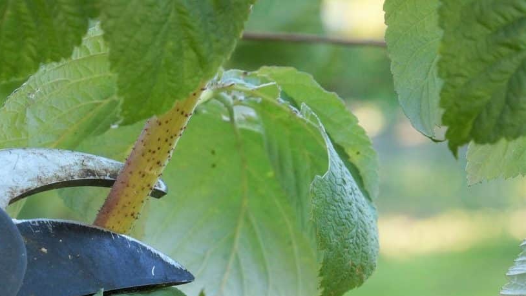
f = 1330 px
Question: What depth does the camera see the cutting blade edge at in metres?
Answer: 0.361 m.

Question: I'd like to know the width of the cutting blade edge. Report lengths in metres.
Answer: 0.019 m.

Question: What depth would a depth sensor at the camera report for the curved counter blade at pixel 20,174 in metres?
Answer: 0.352 m.

